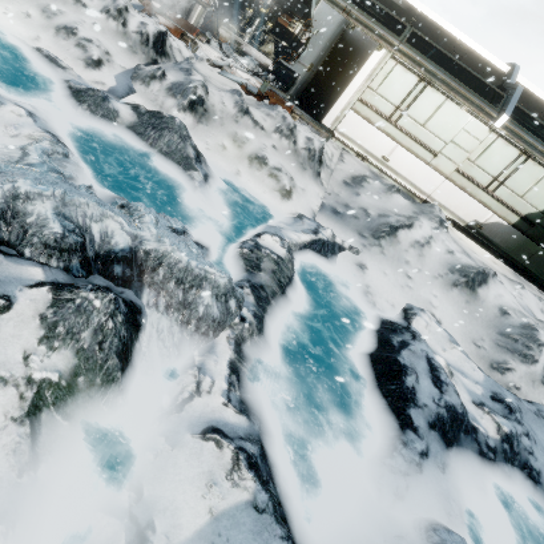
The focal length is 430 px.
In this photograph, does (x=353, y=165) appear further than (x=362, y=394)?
Yes

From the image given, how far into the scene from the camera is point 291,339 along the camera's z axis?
20.8 ft

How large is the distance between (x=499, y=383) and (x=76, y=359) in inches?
331

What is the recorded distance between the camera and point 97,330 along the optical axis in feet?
11.4

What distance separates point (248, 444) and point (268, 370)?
1.42 m

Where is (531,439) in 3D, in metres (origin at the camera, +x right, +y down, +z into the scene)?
(4.06, 2.61, 7.64)

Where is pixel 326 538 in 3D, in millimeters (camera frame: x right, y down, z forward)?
(462, 2408, 4255)

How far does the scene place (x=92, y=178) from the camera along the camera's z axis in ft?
19.2

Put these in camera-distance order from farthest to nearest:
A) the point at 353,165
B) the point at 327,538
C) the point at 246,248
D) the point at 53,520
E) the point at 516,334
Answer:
the point at 353,165 → the point at 516,334 → the point at 246,248 → the point at 327,538 → the point at 53,520

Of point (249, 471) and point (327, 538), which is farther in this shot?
point (327, 538)

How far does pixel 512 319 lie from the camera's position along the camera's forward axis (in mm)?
10483

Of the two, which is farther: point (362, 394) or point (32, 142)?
point (362, 394)

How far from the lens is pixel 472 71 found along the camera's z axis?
515 inches

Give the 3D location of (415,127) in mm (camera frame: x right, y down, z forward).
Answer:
(4223, -4402, 12961)

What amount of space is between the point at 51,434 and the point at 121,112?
613 centimetres

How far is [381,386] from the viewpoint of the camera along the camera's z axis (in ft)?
20.7

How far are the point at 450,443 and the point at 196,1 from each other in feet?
42.8

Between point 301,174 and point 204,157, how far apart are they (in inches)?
107

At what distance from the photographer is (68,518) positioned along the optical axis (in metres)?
3.05

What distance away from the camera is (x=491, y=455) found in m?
6.83

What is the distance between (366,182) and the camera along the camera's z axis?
1178 centimetres

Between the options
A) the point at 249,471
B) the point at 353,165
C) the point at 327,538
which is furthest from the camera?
the point at 353,165

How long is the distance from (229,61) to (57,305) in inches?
416
